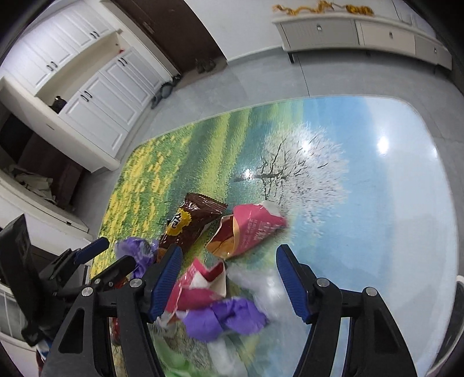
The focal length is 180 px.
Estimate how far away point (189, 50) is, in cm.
174.1
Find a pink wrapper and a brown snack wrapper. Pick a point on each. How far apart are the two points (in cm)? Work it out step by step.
Pink wrapper: pixel (242, 229), depth ≈ 15.3 cm
Brown snack wrapper: pixel (199, 210), depth ≈ 18.7 cm
Offset in the image plane ≈ 4.6 cm
Depth offset = 18.7 - 15.3 = 3.4 cm
Total distance = √(offset in the image plane² + depth offset²) = √(4.6² + 3.4²) = 5.7 cm
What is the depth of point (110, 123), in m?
1.472
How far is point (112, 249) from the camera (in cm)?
28.9
